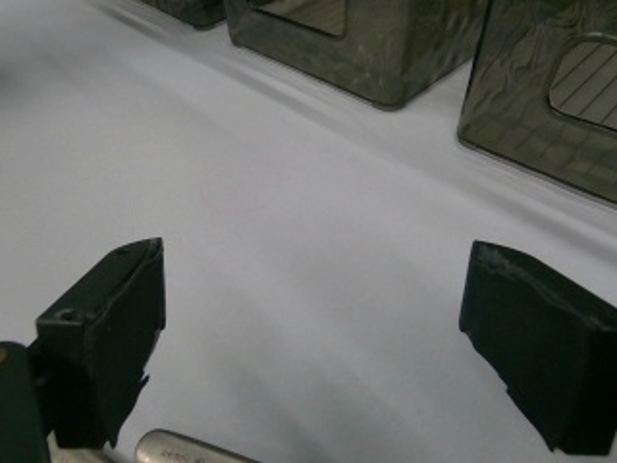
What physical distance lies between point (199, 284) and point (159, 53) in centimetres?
22.2

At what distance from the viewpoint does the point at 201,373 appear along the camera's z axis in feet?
0.456

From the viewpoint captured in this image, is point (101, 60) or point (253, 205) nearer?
point (253, 205)

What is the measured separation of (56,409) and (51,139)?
228 millimetres

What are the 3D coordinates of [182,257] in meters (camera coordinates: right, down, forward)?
(-0.053, 0.011, 0.173)

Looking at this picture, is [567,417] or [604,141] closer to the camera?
[567,417]

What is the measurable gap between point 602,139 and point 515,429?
11.4cm

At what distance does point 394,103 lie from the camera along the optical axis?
232 mm

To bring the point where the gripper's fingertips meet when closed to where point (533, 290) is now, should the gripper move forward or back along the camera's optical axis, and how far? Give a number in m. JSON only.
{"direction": "back", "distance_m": 0.032}

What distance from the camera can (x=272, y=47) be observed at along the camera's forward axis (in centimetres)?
27.2

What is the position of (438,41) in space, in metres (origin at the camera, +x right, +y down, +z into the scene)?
(0.068, -0.101, 0.228)

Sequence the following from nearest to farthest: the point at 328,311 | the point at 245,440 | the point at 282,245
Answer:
the point at 245,440 < the point at 328,311 < the point at 282,245

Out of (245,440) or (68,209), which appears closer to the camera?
(245,440)

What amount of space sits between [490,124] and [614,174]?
5.1 cm

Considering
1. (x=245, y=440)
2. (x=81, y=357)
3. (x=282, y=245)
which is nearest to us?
(x=81, y=357)

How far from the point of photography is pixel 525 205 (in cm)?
18.4

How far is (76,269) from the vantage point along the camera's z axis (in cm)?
17.1

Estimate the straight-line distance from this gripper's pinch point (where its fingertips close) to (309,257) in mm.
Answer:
58

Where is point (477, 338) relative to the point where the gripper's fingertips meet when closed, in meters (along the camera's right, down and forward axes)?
(0.039, 0.018, -0.015)

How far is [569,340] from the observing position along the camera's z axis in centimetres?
7.1

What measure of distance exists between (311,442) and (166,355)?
0.057m

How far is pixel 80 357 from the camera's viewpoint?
58mm

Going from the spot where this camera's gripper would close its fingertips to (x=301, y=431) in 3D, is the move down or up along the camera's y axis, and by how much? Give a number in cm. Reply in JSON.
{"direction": "down", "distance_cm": 5.4}

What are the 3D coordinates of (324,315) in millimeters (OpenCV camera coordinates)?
(6, 30, 152)

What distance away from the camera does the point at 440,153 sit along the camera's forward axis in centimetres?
21.0

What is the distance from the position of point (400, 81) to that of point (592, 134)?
0.091 metres

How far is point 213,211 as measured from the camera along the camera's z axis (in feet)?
0.624
